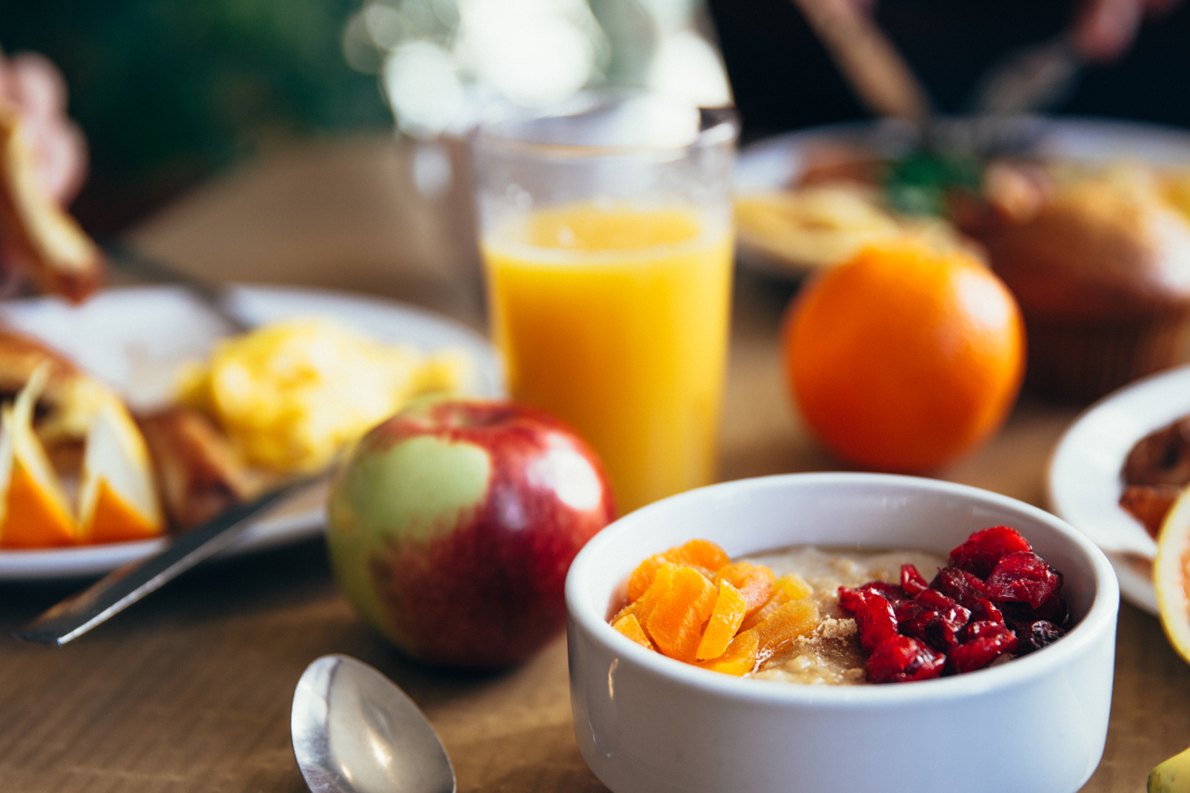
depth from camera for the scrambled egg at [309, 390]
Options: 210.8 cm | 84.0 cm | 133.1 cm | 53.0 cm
53.0 cm
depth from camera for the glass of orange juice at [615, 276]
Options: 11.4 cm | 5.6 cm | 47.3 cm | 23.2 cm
47.3 cm
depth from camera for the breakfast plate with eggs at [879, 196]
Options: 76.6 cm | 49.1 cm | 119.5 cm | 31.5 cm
76.6 cm
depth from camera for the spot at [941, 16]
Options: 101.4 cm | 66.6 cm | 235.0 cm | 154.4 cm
101.4 cm
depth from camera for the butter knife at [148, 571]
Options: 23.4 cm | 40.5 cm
40.5 cm
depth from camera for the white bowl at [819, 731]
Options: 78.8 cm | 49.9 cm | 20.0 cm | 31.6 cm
31.6 cm
